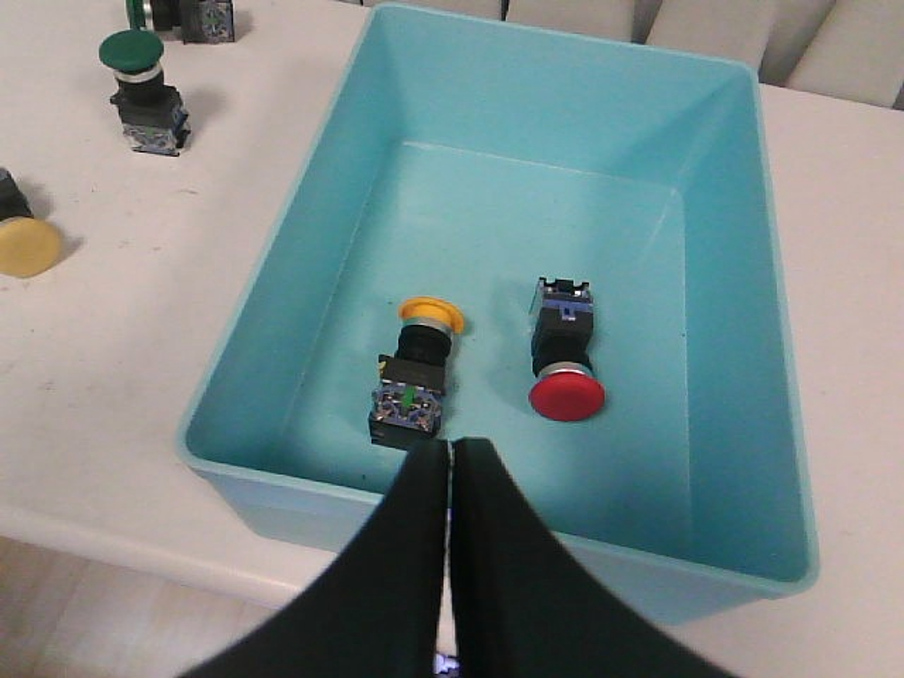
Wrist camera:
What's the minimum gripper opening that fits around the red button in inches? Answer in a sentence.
A grasp on the red button requires a jaw opening of about 1.5 inches.

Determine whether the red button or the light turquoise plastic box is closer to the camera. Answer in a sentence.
The nearer to the camera, of the red button and the light turquoise plastic box, is the red button.

